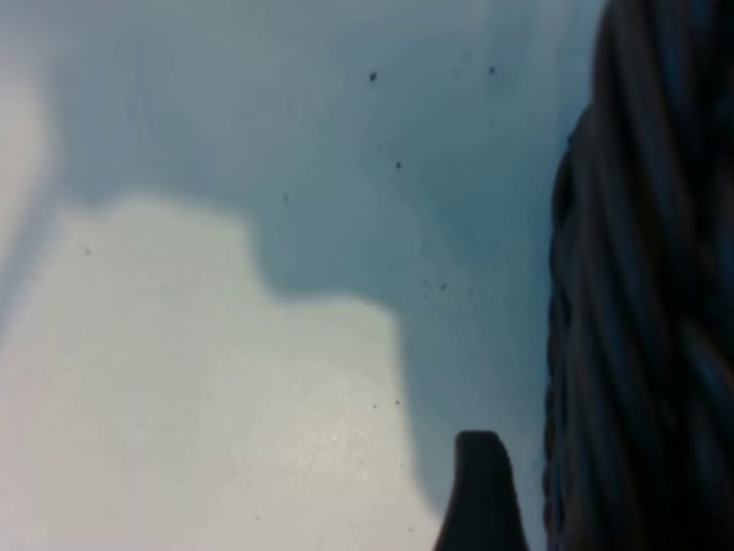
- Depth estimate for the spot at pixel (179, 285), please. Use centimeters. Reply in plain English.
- From the lens, the spot at pixel (179, 285) is about 13.5 centimeters away.
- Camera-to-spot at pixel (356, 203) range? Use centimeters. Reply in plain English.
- From the viewpoint of this photo, the spot at pixel (356, 203) is 13.2 centimeters away.
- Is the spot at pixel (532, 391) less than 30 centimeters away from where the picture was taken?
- yes
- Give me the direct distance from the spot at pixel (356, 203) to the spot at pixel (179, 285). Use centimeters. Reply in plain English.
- As the crow flies, the spot at pixel (356, 203) to the spot at pixel (179, 285) is 4.1 centimeters.
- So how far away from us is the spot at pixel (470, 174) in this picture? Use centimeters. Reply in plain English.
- From the viewpoint of this photo, the spot at pixel (470, 174) is 13.2 centimeters away.
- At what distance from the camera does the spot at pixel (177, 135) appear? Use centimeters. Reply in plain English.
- The spot at pixel (177, 135) has a depth from the camera of 12.7 centimeters.
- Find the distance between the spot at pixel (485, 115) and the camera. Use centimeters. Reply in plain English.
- From where the picture was taken, the spot at pixel (485, 115) is about 12.9 centimeters away.
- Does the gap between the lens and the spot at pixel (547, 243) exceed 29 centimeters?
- no
